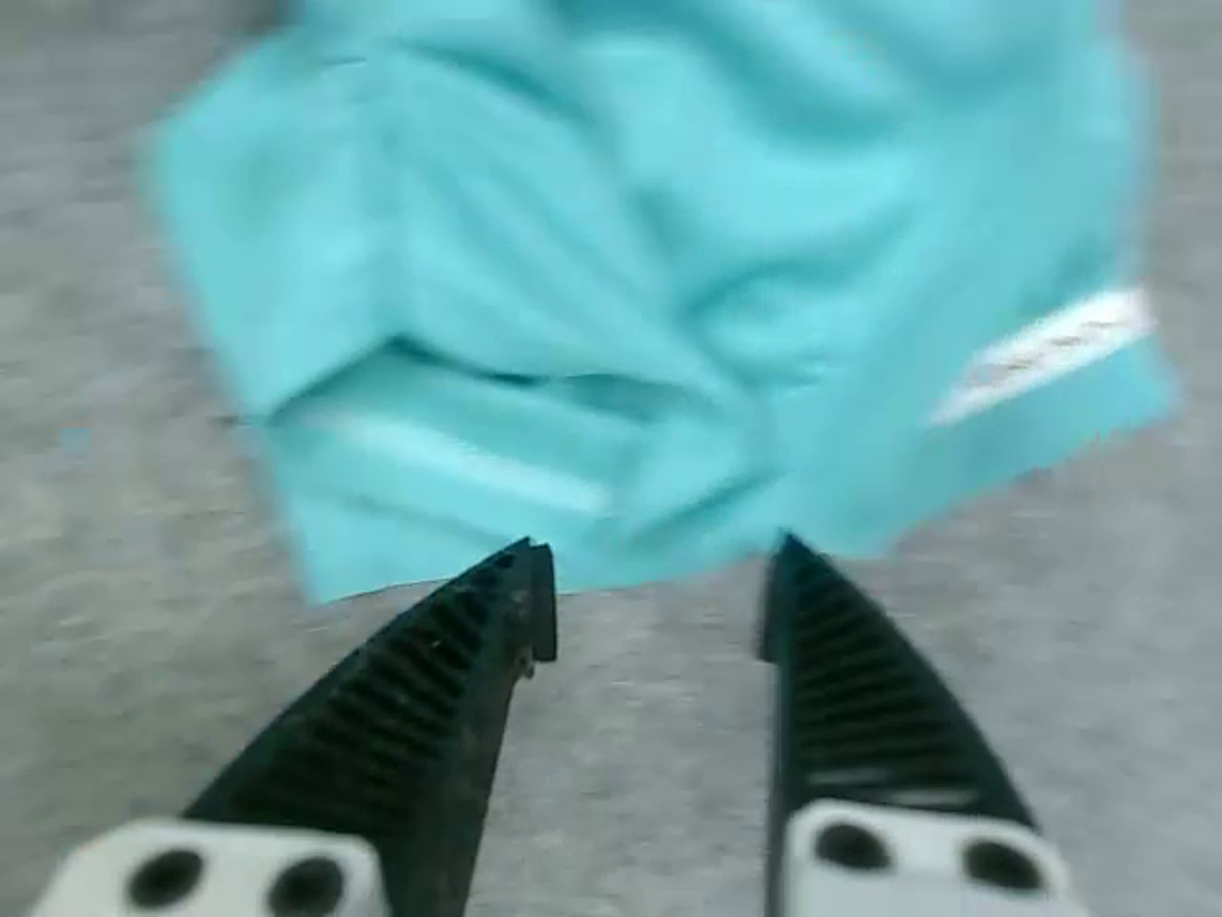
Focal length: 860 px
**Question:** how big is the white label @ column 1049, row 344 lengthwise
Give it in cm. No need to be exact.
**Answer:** 5

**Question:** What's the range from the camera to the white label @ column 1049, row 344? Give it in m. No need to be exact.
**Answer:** 0.21

